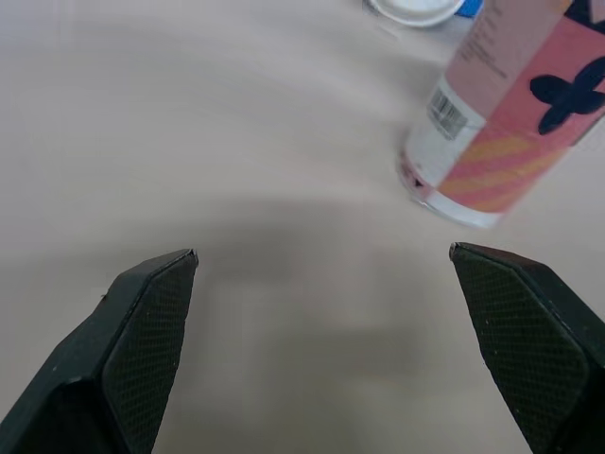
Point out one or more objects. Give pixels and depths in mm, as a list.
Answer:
- lighter tube [500,113]: 140 mm

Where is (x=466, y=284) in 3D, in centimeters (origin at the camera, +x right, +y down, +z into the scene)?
(4.1, 1.5, 9.4)

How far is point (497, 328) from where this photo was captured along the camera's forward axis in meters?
0.080

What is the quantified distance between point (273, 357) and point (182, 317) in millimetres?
31

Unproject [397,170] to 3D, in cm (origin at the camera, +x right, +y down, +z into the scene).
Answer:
(4.8, -2.8, 19.2)

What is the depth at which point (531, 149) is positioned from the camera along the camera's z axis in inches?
5.75

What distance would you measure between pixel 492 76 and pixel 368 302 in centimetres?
9.5

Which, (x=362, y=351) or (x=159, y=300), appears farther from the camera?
(x=362, y=351)

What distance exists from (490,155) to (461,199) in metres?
0.026

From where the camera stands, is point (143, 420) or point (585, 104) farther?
point (585, 104)

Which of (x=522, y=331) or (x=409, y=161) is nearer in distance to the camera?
(x=522, y=331)

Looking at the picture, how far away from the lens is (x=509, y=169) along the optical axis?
154mm

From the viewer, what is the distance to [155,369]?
0.072 metres

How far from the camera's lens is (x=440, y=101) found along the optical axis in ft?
0.522

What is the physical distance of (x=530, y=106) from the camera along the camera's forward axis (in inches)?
5.27

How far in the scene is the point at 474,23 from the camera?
0.468 ft

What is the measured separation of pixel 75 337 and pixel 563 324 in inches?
3.27

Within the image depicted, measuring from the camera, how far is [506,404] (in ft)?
0.253
